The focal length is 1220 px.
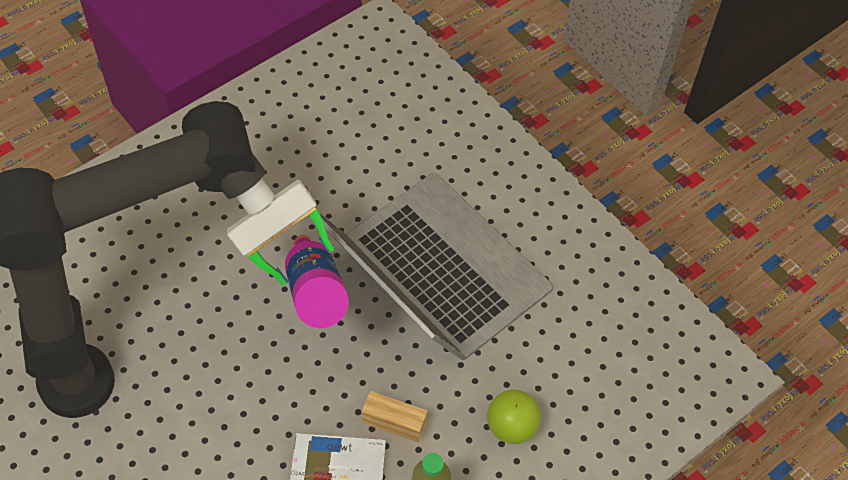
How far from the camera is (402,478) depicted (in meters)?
1.895

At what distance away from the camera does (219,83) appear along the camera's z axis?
2.887 m

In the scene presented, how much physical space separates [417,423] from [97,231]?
26.28 inches

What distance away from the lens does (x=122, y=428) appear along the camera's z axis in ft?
6.318

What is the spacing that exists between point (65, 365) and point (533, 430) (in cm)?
71.2

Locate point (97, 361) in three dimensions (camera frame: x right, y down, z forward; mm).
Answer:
(-521, 194, 1947)

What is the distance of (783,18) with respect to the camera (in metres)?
3.179

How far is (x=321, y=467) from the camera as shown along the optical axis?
1882 millimetres

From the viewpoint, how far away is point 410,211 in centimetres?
213.7

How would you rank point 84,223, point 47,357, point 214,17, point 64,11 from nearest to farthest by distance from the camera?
point 84,223 → point 47,357 → point 214,17 → point 64,11

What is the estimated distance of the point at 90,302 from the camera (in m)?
2.041

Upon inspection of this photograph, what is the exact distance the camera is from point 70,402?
75.15 inches

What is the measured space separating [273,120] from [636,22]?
1.261 meters

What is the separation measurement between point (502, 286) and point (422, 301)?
0.139 m

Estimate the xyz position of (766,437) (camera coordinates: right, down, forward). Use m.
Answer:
(0.802, 0.462, 2.858)

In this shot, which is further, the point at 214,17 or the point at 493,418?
the point at 214,17

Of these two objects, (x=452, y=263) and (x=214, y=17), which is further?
(x=214, y=17)
